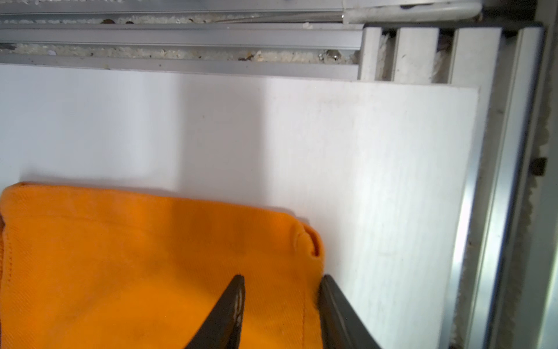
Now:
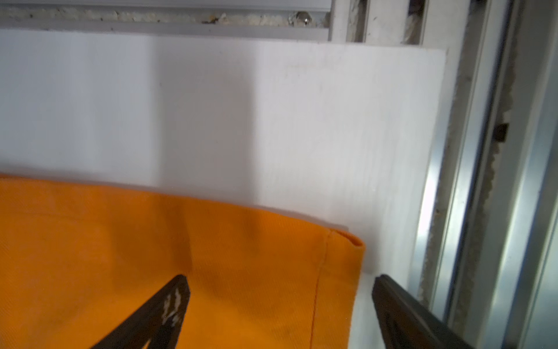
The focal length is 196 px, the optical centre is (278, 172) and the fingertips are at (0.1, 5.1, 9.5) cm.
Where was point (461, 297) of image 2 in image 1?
[501, 338]
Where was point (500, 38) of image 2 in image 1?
[533, 73]
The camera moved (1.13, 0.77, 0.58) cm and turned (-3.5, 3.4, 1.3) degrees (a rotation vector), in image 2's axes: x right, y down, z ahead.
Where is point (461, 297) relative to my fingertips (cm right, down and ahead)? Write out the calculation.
Same point in image 1: (501, 338)
Lens distortion: small
With the camera's turn undone = (501, 338) rotated by (3.5, -3.4, -1.3) degrees = (470, 305)
Parallax in x = 470 - 461 = 9 px, too small to triangulate
Depth by eye ≈ 11.9 cm
Right of the camera ≈ 11.1 cm
Down from the camera ≈ 7.1 cm
Offset = (right, down, depth) - fingertips = (11.1, 7.1, 11.9) - (0.1, 5.1, 9.5) = (11.0, 2.0, 2.4) cm
Between the fingers? no
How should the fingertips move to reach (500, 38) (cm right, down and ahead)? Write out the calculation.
Same point in image 1: (533, 73)
Lens distortion: small, but non-square pixels can throw off triangulation
Depth by eye ≈ 10.0 cm
Right of the camera ≈ 11.3 cm
Down from the camera ≈ -6.4 cm
Offset = (right, down, depth) - fingertips = (11.3, -6.4, 10.0) - (0.1, 5.1, 9.5) = (11.2, -11.5, 0.5) cm
Between the fingers? no
